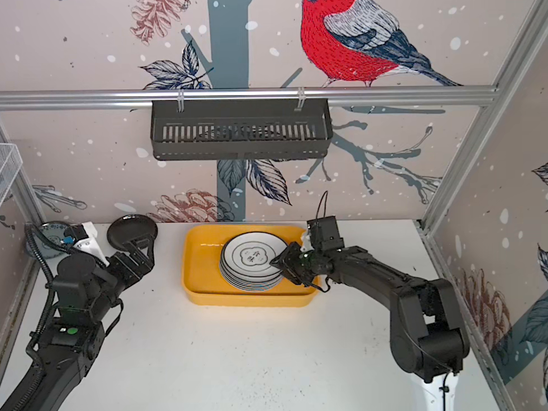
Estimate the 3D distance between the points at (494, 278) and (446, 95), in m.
0.45
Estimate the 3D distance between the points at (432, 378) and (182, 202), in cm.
81.8
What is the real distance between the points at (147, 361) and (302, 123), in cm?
66.9
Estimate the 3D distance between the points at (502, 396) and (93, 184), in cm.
116.3
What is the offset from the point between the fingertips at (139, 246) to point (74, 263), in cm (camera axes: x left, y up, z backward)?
6.4, -3.2, 18.8
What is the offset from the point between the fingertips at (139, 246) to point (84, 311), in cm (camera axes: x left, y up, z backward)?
4.7, -10.4, 19.3
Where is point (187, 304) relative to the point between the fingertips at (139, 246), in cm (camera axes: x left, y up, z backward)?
-8.1, -13.9, -23.1
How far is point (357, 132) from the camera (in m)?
1.04
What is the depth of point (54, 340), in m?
0.59
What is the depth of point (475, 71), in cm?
92.1
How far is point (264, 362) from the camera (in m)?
0.94
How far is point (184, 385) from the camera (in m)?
0.91
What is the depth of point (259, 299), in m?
1.01
